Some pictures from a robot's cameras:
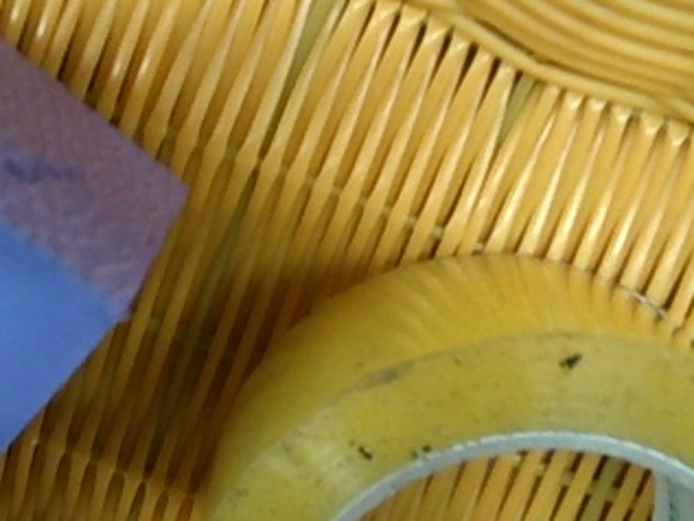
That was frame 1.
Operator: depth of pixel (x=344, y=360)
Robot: 128 millimetres
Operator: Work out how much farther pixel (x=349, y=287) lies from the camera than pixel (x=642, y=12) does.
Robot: 29 millimetres
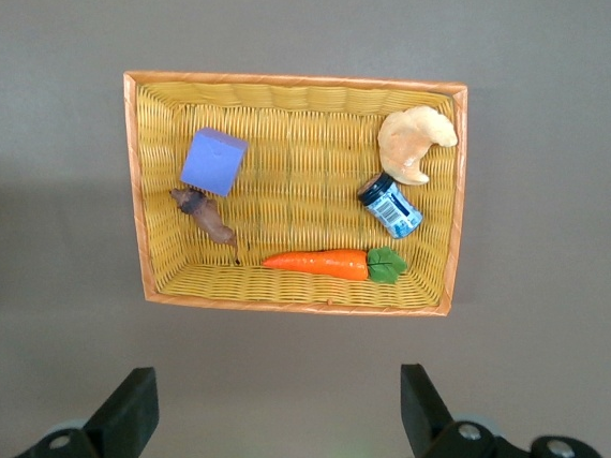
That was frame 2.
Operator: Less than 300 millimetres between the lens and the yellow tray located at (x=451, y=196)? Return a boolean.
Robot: False
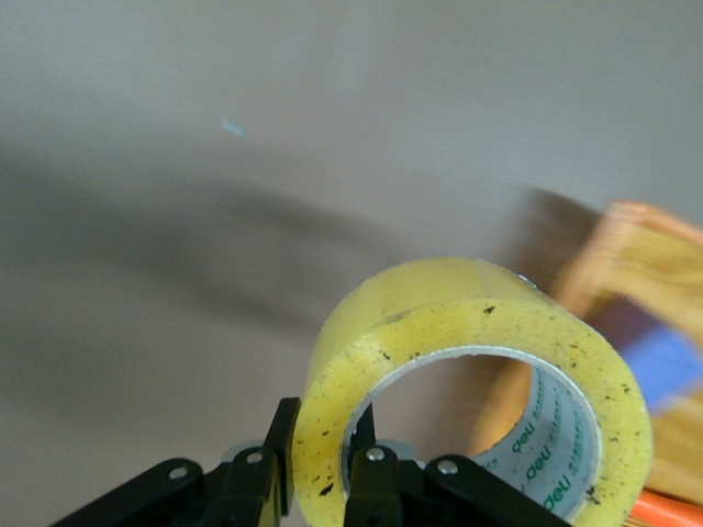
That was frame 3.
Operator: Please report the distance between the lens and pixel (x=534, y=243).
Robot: 354 millimetres
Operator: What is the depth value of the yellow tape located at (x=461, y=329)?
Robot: 119 millimetres
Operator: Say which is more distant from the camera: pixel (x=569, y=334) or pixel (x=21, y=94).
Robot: Pixel (x=21, y=94)
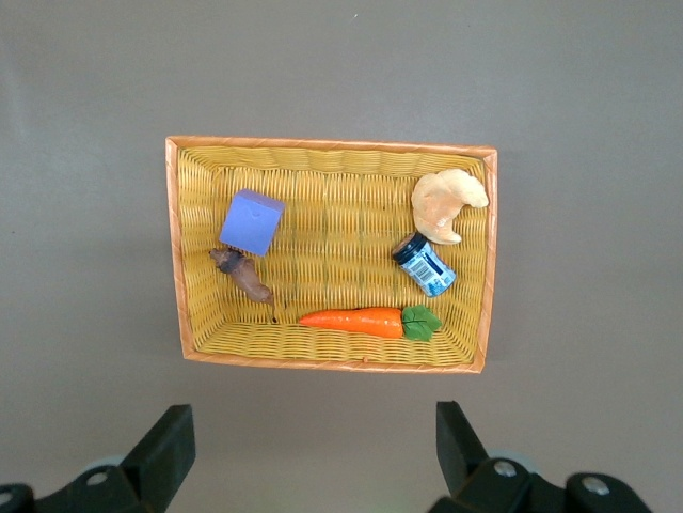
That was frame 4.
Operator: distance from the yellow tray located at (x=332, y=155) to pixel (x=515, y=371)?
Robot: 400 millimetres
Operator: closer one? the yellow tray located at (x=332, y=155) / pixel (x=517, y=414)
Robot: The yellow tray located at (x=332, y=155)
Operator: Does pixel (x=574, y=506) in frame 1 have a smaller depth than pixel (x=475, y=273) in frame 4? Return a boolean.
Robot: True
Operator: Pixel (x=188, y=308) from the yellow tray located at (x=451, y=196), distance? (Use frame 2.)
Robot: 391 millimetres
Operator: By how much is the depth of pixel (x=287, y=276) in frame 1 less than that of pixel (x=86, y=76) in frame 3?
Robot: 172 millimetres
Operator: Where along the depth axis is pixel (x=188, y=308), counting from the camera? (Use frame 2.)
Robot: 599 millimetres
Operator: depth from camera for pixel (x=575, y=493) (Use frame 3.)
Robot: 135 millimetres
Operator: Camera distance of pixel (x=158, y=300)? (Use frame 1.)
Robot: 160 millimetres
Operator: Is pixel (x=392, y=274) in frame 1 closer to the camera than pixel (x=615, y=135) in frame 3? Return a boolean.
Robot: True
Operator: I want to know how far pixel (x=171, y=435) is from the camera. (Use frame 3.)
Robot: 396 millimetres
